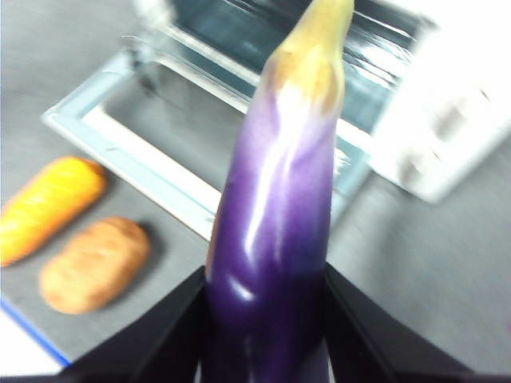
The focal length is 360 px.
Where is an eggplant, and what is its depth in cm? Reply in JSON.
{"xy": [275, 216], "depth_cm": 8.8}
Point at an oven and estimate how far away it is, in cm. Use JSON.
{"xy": [431, 120], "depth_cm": 26.4}
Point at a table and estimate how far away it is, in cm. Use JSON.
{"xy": [65, 48], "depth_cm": 46.4}
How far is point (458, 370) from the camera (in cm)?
6.5
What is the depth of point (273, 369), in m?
0.088
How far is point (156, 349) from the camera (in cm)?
7.3
